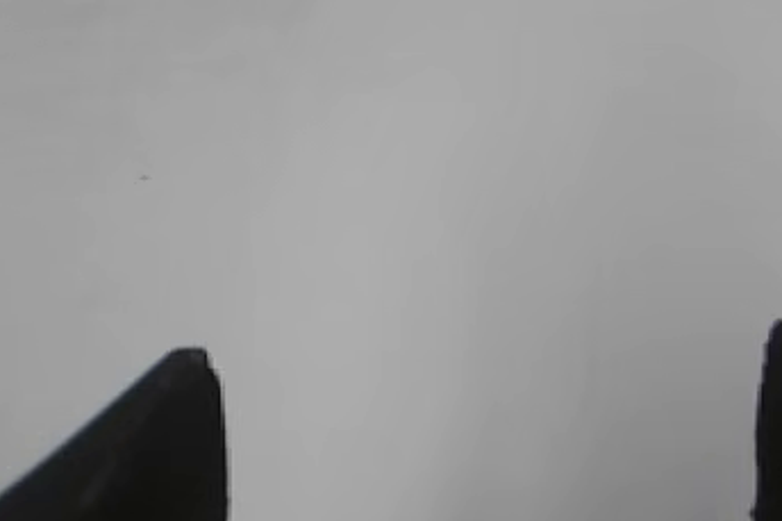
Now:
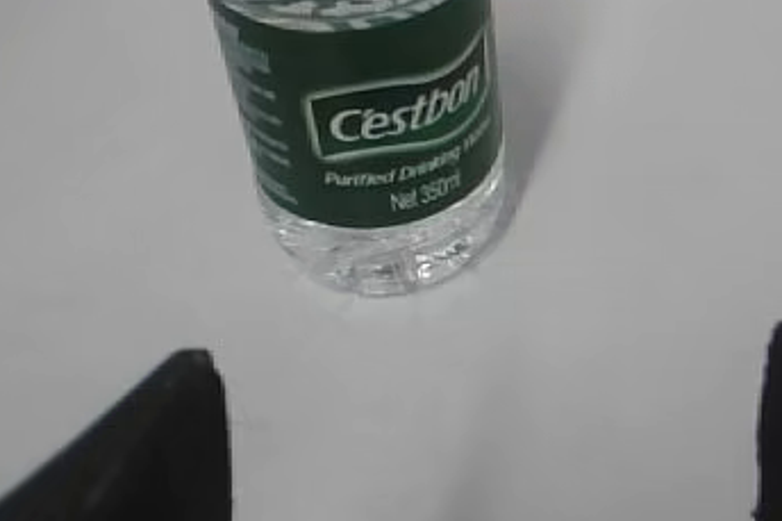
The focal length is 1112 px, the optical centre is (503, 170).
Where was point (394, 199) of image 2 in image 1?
out of view
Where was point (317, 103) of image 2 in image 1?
out of view
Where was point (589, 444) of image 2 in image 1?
out of view
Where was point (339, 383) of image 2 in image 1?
out of view
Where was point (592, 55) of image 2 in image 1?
out of view
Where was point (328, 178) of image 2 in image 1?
out of view
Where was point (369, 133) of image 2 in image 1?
out of view
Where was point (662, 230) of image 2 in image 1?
out of view
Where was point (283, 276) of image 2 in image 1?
out of view
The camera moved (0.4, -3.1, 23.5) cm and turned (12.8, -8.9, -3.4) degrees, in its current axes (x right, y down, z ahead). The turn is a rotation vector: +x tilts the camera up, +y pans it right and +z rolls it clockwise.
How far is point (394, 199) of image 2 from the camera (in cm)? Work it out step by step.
Match in image 1: out of view, so can't triangulate
Estimated depth ≈ 24.3 cm
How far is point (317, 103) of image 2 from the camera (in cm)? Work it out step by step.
Match in image 1: out of view, so can't triangulate
Estimated depth ≈ 22.5 cm
